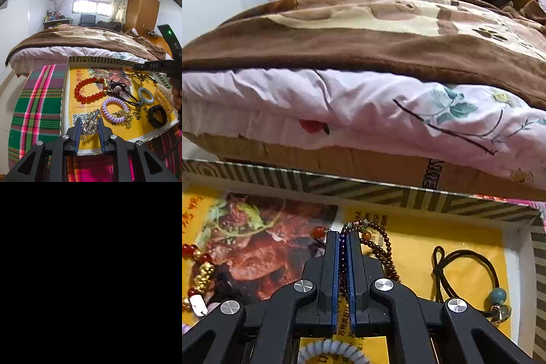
1. Could you tell me how far apart point <364, 97> and the bed @ <380, 107> really are?
A straight line from point <364, 97> to the bed @ <380, 107> would be 32mm long.
2. Let me know how far beyond point <421, 309> the bed @ <380, 107> sits along the viewing direction.
The extra depth of the bed @ <380, 107> over point <421, 309> is 302mm.
3. How much distance separates the camera from point <295, 151>?
From the lens, point <295, 151> is about 499mm away.
4. Which object, point <491, 283> or point <521, 195>, has more distance to the camera?
Between point <521, 195> and point <491, 283>, the one that lies farther from the camera is point <521, 195>.
5. Camera distance of point <425, 179>?
From the viewpoint of this photo, point <425, 179> is 469mm away.
